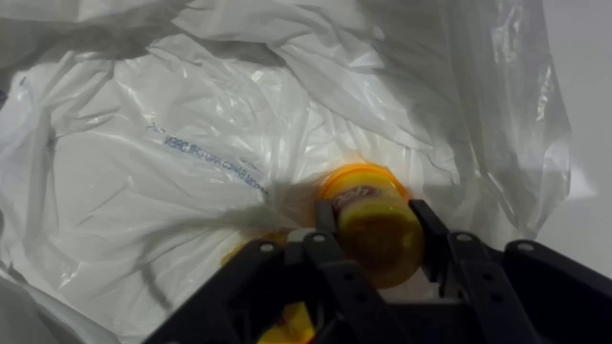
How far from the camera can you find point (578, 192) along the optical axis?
199mm

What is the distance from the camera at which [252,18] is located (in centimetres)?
15.3

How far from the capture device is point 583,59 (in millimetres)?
182

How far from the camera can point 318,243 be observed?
122 mm

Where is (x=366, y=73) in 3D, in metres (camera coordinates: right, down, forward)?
(0.028, -0.048, 0.167)

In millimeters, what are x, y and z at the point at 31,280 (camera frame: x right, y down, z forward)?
(-152, 59, 194)

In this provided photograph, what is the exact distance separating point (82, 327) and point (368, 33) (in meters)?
0.220

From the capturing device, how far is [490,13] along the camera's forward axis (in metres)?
0.109

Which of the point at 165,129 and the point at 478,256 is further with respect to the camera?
the point at 165,129

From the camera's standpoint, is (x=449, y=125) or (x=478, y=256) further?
(x=449, y=125)

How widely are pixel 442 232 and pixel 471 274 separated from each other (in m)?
0.036

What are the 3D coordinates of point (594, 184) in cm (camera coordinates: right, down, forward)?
(16.1, 0.6, 19.8)

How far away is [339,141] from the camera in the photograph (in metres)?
0.186

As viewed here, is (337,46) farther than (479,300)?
Yes

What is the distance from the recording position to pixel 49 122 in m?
0.180

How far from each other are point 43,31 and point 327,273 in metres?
0.170

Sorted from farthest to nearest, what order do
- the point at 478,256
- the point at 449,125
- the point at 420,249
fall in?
the point at 449,125 → the point at 420,249 → the point at 478,256

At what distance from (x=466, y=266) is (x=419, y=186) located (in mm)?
93

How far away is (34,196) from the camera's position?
186 millimetres

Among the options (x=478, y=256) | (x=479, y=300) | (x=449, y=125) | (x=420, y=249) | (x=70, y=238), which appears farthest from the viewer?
(x=70, y=238)

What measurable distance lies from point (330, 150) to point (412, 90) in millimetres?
51

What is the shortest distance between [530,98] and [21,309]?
264 mm

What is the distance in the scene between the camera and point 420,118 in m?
0.174
